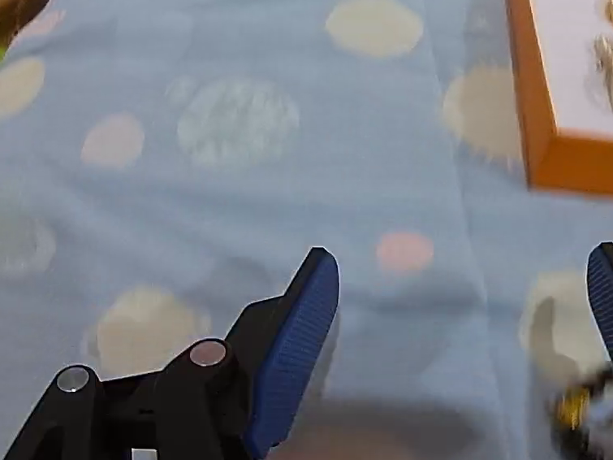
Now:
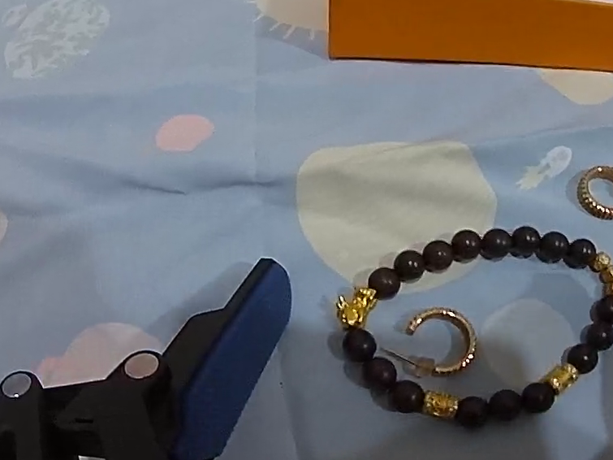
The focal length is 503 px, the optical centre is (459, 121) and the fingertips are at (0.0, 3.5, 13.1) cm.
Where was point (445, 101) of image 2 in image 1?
out of view
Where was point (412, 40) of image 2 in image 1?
[602, 182]
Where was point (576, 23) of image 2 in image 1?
out of view
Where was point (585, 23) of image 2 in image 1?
out of view
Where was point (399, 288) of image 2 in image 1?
[602, 396]
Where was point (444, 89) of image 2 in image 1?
out of view
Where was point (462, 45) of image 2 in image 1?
out of view
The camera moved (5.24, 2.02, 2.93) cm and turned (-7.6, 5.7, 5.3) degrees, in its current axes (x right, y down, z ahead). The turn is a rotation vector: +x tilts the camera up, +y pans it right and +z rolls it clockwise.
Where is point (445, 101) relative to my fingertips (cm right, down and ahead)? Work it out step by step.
In image 1: out of view, so can't triangulate
Estimated depth ≈ 16.2 cm
Right of the camera = (x − centre x) × depth / focal length = (445 − 459) × 16.2 / 503 = -0.5 cm
Down from the camera = (y − centre y) × depth / focal length = (101 − 121) × 16.2 / 503 = -0.6 cm
Offset = (right, down, depth) − fingertips = (-0.5, -0.6, 16.2) − (0.0, 3.5, 13.1) = (-0.5, -4.1, 3.1) cm
Would the fingertips close on that exact spot? no
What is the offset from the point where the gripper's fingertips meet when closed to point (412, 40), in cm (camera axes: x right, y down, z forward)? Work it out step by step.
In image 1: (602, 182)
Lens distortion: small
With the camera's turn undone = (602, 182) rotated by (7.6, -5.7, -5.3) degrees = (550, 104)
Disparity in x = 550 − 412 = 138 px
Pixels from centre = 550 − 459 = 91 px
Depth = (focal length × move right − pixels from centre × move ahead) / disparity = (503 × 5.24 − 91 × 2.93) / 138 = (2635.72 − 266.63) / 138 = 2369.09 / 138 = 17.2 cm
Right of the camera = (x − centre x) × depth / focal length = (412 − 459) × 17.2 / 503 = -1.6 cm
Down from the camera = (y − centre y) × depth / focal length = (40 − 121) × 17.2 / 503 = -2.8 cm
Offset = (right, down, depth) − fingertips = (-1.6, -2.8, 17.2) − (0.0, 3.5, 13.1) = (-1.6, -6.3, 4.1) cm
Would the fingertips close on that exact spot? no
